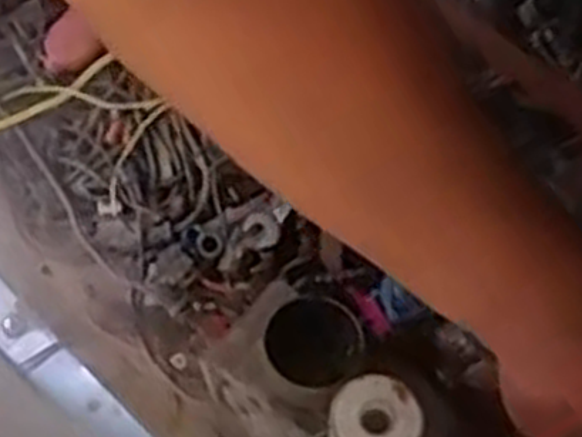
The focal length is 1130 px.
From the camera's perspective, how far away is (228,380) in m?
0.789

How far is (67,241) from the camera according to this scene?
962mm

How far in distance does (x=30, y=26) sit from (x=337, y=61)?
738 millimetres

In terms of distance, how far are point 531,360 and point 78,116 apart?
2.072 feet

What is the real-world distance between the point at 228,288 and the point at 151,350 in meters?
0.080

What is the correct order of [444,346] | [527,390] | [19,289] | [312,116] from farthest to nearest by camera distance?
[19,289], [444,346], [527,390], [312,116]

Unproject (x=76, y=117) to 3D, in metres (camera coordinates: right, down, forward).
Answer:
(-0.191, -0.090, 0.997)

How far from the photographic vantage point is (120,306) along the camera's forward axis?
36.50 inches

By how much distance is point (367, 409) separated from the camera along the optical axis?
68.5 centimetres

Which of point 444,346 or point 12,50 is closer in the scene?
point 444,346

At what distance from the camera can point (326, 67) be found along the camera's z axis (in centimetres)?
36.0

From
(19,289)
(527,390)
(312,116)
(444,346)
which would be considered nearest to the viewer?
(312,116)

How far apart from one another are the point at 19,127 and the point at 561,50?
1.986ft

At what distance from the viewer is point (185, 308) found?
0.925m

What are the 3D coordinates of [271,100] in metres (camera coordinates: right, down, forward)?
(-0.007, -0.038, 0.365)

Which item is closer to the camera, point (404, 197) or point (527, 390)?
point (404, 197)

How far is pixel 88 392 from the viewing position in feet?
3.001

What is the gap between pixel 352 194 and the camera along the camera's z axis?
396 mm

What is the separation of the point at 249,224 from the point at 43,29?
0.285m

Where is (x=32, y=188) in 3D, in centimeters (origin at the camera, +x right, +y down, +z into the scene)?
(-22.7, -2.6, 98.3)

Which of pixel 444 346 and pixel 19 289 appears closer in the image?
pixel 444 346

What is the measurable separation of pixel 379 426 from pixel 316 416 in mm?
59

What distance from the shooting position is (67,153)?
987 millimetres
